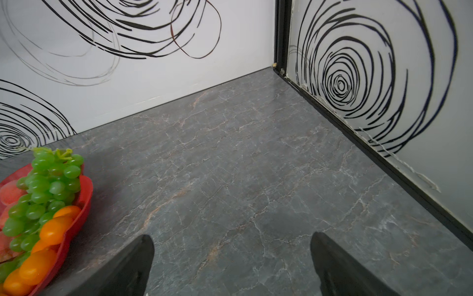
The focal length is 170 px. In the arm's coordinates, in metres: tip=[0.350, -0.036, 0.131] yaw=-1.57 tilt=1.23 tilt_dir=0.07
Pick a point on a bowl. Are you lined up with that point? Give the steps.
Bowl: at (86, 191)
Where the gripper would land if lowered straight down: (253, 278)
Offset right in the image ≈ -0.239 m
Offset up in the image ≈ 0.097 m
Image right, in the arm's axes = (cos(yaw), sin(yaw)) = (cos(-1.57), sin(-1.57)) = (0.001, -1.000)
Image up, in the arm's axes = (-sin(yaw), cos(yaw)) = (1.000, 0.001)
Move = offset right × image right + offset up × image up = -0.239 × (0.001, -1.000) + 0.097 × (1.000, 0.001) = (0.097, 0.239) m
New position = tip + move = (0.350, -0.036) + (0.097, 0.239) = (0.447, 0.203) m
Distance to move = √(0.097² + 0.239²) = 0.258 m
Lined up (within 0.02 m)? 0.258 ≥ 0.02, so no
